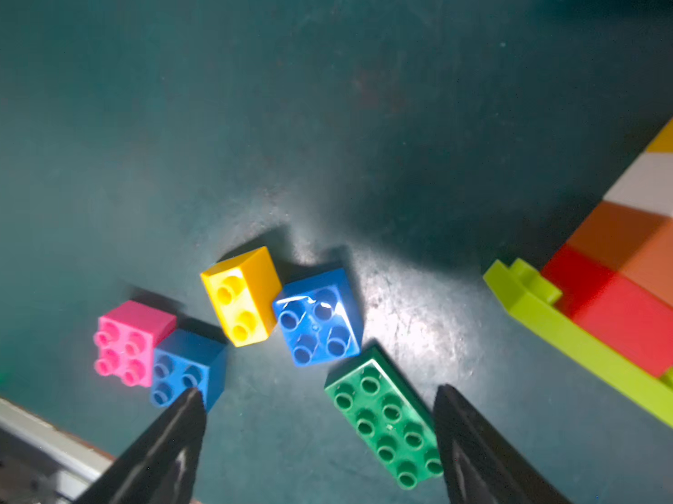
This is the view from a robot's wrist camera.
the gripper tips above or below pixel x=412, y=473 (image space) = above
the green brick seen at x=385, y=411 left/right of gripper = right
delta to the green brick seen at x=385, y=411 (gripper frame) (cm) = right by 3.5, down by 4.7, forward by 3.3
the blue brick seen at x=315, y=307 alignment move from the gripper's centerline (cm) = right by 0.2, up by 0.4
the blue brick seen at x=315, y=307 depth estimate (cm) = 13.0
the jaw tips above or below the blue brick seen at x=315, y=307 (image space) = below
